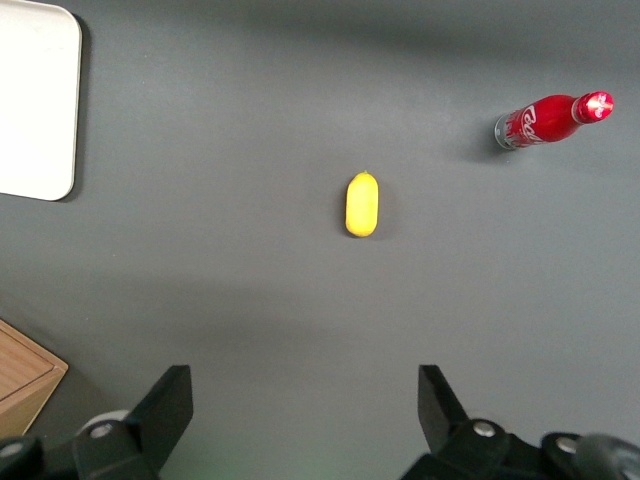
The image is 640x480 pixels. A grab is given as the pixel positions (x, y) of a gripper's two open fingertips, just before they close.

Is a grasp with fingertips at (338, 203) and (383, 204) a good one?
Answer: Yes

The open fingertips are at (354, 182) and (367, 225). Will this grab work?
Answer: No

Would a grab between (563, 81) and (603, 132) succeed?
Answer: Yes

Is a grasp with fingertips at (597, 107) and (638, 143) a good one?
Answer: No

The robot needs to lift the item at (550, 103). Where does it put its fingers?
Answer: [[565, 89], [575, 138]]

